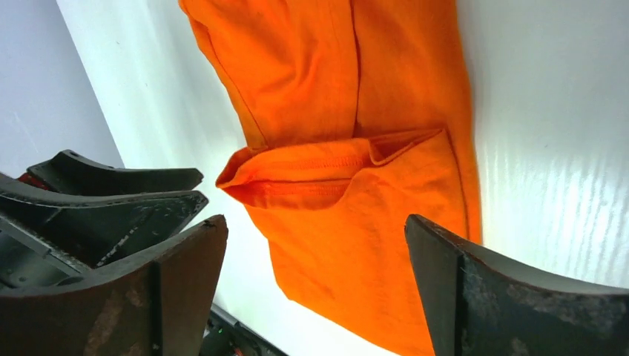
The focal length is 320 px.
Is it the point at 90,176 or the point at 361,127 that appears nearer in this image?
the point at 361,127

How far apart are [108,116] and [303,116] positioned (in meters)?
0.52

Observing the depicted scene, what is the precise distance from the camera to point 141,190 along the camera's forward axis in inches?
11.34

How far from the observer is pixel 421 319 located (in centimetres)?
25.1

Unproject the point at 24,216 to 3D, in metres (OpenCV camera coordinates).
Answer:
(-0.167, 0.020, 0.181)

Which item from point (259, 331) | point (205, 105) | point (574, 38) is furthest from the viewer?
point (259, 331)

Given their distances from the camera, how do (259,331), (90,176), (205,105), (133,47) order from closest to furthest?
(90,176)
(205,105)
(133,47)
(259,331)

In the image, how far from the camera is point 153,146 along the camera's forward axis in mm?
507

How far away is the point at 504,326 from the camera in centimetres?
7.0

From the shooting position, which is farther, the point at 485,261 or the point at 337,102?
the point at 337,102

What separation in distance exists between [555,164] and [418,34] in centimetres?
10.0

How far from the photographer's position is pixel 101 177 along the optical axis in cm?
27.7

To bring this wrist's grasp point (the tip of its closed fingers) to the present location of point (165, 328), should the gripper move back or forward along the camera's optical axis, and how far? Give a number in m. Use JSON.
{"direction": "back", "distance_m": 0.059}

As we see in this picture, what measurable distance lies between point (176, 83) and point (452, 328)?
390 millimetres

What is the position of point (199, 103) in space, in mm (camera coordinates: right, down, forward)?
(-135, -90, 367)

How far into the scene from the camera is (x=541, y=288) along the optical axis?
0.06m

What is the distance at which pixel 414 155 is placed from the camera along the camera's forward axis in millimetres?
196

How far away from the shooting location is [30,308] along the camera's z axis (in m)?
0.05

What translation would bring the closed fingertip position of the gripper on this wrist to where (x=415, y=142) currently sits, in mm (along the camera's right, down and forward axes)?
(60, -42, 46)

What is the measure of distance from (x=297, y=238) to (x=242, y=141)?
118 millimetres

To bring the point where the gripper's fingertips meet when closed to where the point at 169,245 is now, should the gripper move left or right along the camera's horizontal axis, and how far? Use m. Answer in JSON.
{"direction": "left", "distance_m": 0.046}

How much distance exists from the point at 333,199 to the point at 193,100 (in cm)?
22.5

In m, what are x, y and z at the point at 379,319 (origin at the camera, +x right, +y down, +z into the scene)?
(0.054, 0.121, 0.280)

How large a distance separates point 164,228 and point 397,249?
6.61 inches

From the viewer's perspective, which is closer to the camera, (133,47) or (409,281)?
(409,281)

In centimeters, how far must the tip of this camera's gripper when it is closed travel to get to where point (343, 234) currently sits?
12.1

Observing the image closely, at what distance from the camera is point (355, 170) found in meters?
0.23
